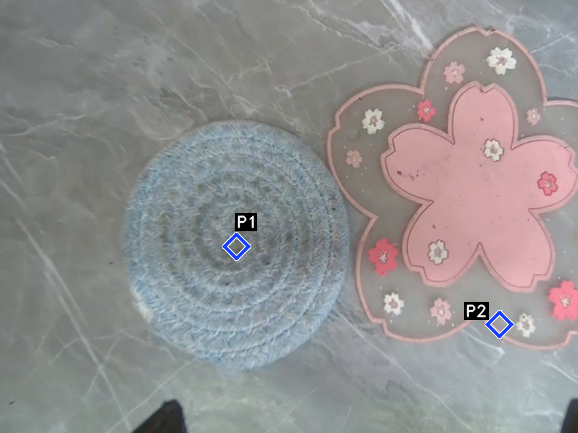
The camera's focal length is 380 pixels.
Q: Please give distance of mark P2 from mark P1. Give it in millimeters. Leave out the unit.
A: 132
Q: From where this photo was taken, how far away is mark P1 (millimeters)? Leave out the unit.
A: 194
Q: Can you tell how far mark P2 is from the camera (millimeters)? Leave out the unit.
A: 170
